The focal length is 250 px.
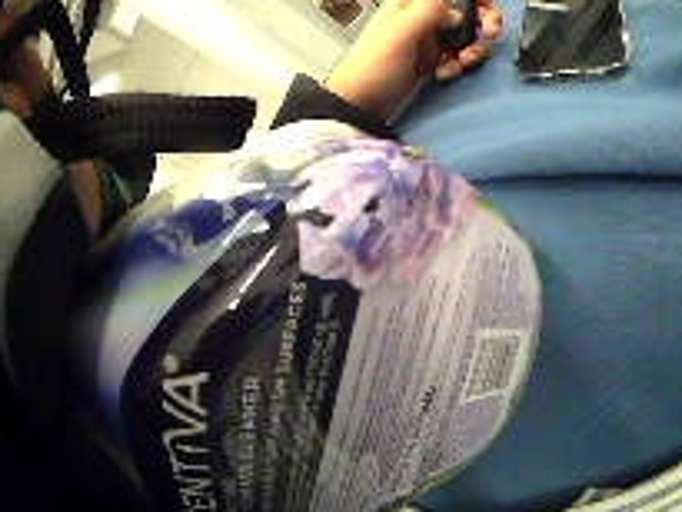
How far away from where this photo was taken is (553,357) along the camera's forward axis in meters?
0.083

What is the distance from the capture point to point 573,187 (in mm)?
82

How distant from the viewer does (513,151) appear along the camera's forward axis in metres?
0.102

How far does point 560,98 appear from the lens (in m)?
0.085

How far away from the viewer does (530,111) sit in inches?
3.84

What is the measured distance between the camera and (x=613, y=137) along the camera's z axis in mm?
59

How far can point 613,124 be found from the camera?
0.057m

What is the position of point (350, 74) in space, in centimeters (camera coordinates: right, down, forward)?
(0.0, -12.9, 15.9)

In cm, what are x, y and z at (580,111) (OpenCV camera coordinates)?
(11.3, -6.5, 7.3)

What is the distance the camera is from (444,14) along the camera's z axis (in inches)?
4.75

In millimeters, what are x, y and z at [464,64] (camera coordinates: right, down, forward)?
(88, -146, 144)

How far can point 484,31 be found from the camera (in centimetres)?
12.0
